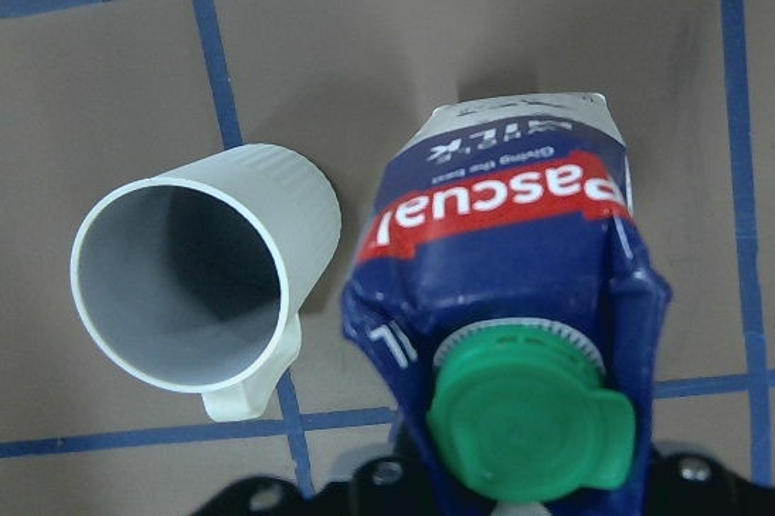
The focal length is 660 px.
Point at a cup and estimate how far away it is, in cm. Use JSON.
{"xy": [196, 264], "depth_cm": 32.1}
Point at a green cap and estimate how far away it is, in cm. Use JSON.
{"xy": [527, 427], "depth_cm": 11.4}
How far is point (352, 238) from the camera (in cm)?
33.4
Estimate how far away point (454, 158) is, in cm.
16.0
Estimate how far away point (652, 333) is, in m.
0.124
